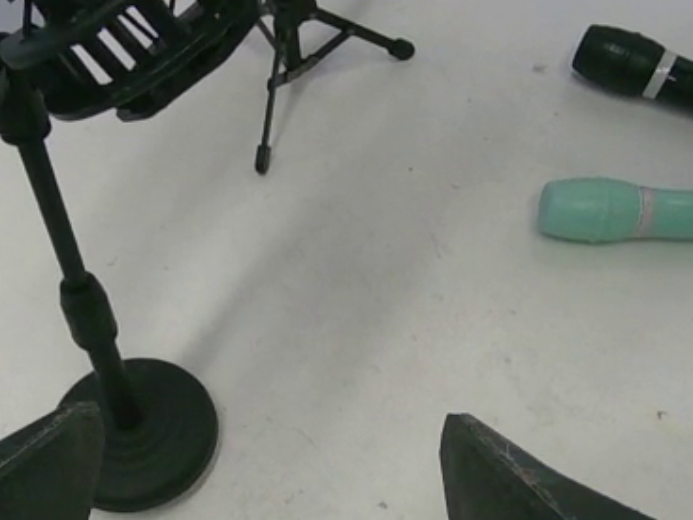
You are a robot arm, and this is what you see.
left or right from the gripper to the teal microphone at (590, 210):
Right
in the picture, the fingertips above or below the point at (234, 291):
Below
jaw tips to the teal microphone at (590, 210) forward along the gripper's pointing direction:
12.5 inches
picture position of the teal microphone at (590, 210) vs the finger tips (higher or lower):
Higher
